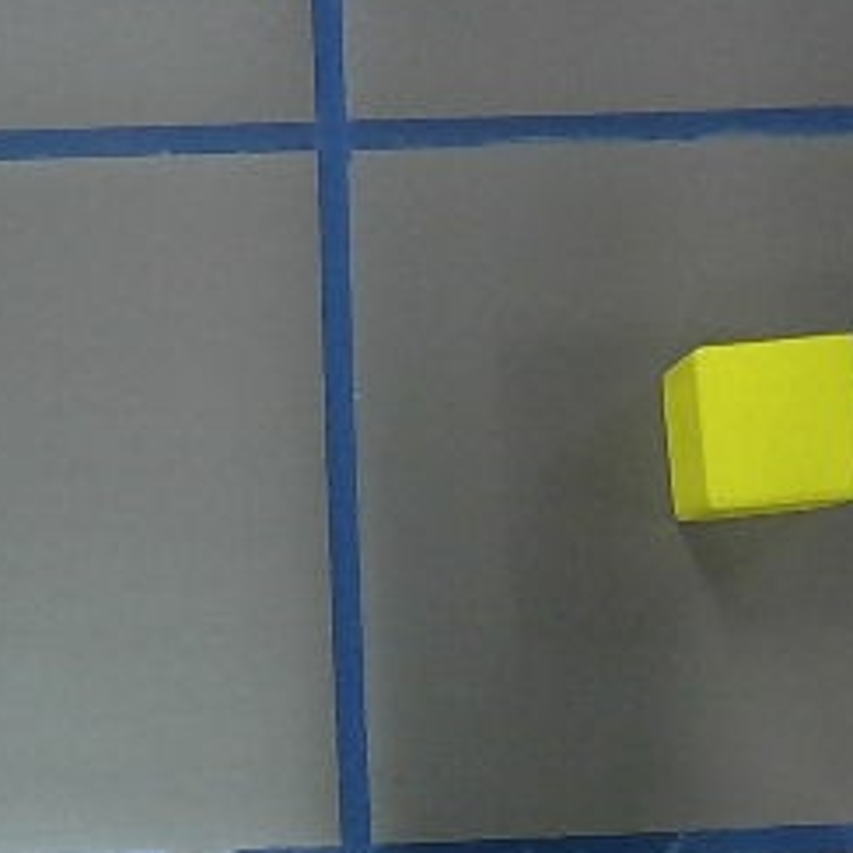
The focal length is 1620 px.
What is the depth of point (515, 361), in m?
0.534
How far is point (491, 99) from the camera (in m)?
0.534
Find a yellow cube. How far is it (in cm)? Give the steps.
Location: (760, 414)
Edge pixels: (758, 340), (773, 510)
Size in the image = √((773 - 758)² + (510 - 340)²) = 171 px
Physical size ≈ 5.1 cm
Depth = focal length · physical size / size in the image = 1620 · 5.1 / 171 = 48.3 cm
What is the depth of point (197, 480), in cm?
53.2
